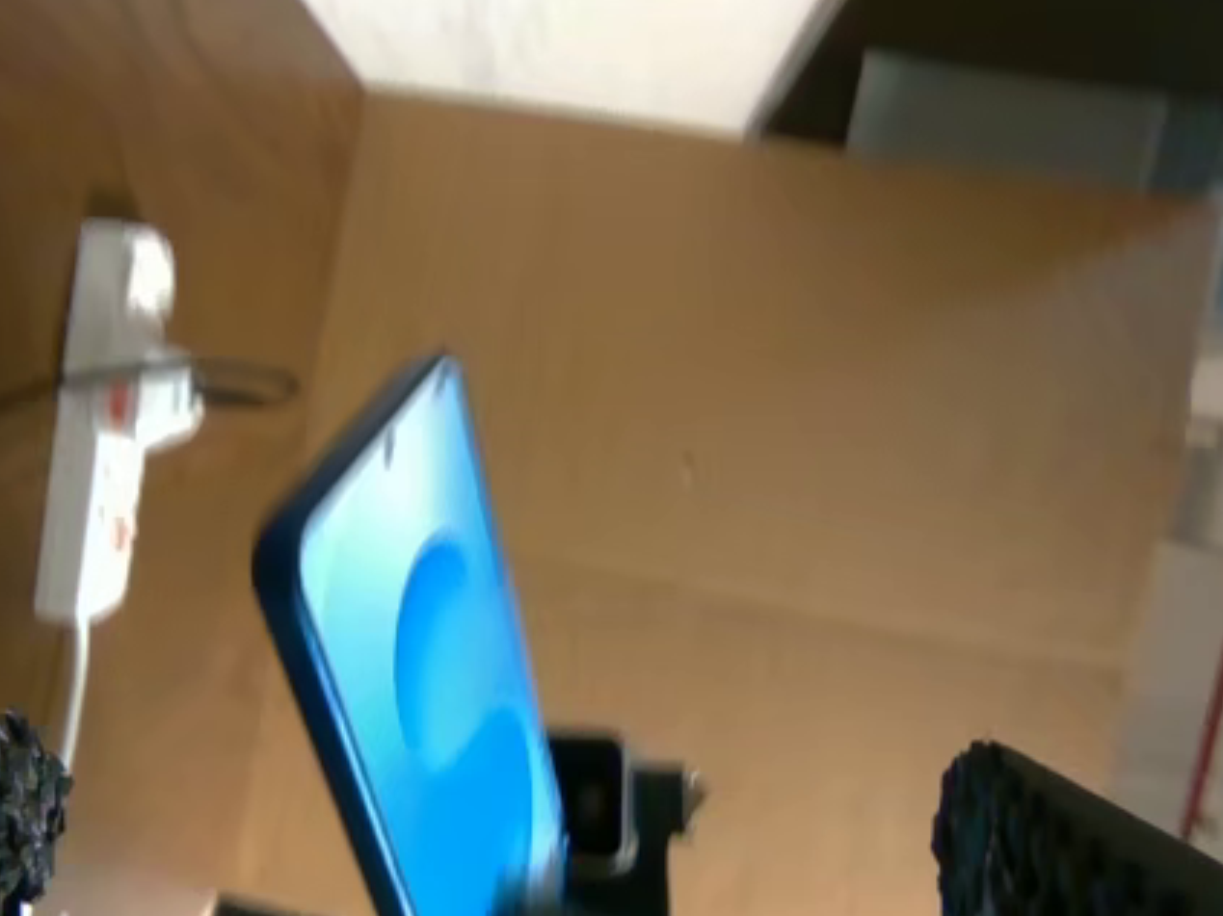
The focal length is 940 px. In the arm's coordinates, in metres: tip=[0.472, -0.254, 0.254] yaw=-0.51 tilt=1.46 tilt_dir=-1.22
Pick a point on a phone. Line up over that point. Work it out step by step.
Phone: at (380, 562)
Spot straight below the gripper: left of the picture
Error right in the picture ≈ 0.036 m
Error up in the picture ≈ -0.051 m
Picture right, in the arm's axes = (cos(yaw), sin(yaw)) = (cos(-0.51), sin(-0.51)) = (0.873, -0.488)
Picture up, in the arm's axes = (-sin(yaw), cos(yaw)) = (0.488, 0.873)
Move = error right × picture right + error up × picture up = 0.036 × (0.873, -0.488) + (-0.051) × (0.488, 0.873) = (0.007, -0.062) m
Target = tip + move = (0.472, -0.254) + (0.007, -0.062) = (0.479, -0.316) m
Distance to move = √(0.007² + (-0.062)²) = 0.062 m
Lined up already (within 0.02 m)? 0.062 ≥ 0.02, so no
